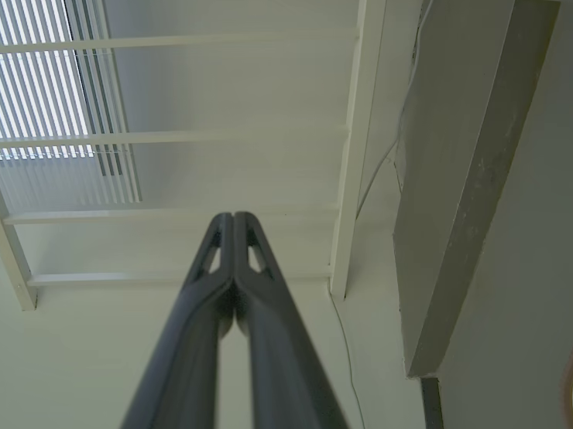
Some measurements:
Measured from the camera, the closer of the point at (x=52, y=345) and the point at (x=518, y=397) is the point at (x=518, y=397).
When the point at (x=296, y=158) and the point at (x=528, y=419) are compared by distance to the camera, the closer is the point at (x=528, y=419).
The camera is separated from the point at (x=382, y=70) by 38 inches.
distance from the point at (x=518, y=397) to the point at (x=382, y=70) is roughly 29 inches
The point at (x=52, y=345) lies at a distance from the point at (x=157, y=259) of about 14 inches.
A string stretched from the point at (x=296, y=158) to the point at (x=552, y=386) would measure 28 inches.
Relative to the camera, the point at (x=552, y=386) sits at a depth of 27 inches.
The range from the camera to the point at (x=157, y=259) is 40 inches.
